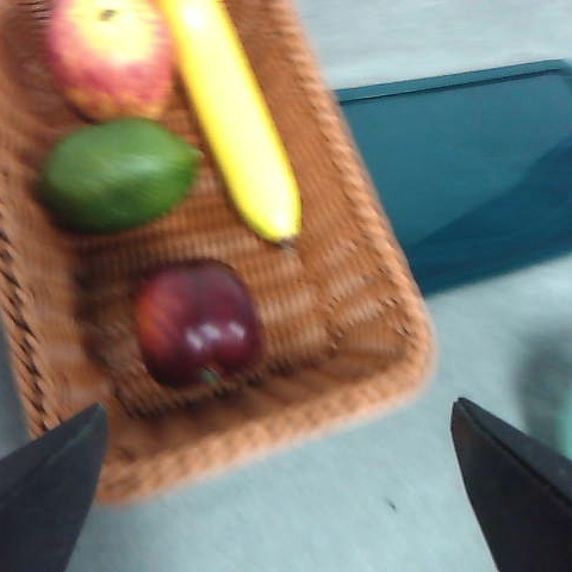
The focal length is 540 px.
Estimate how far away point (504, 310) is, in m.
0.374
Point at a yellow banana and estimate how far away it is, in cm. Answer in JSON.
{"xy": [218, 76], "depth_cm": 31.4}
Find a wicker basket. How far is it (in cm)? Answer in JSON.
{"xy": [348, 346], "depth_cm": 31.1}
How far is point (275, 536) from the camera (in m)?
0.291
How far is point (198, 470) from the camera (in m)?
0.237
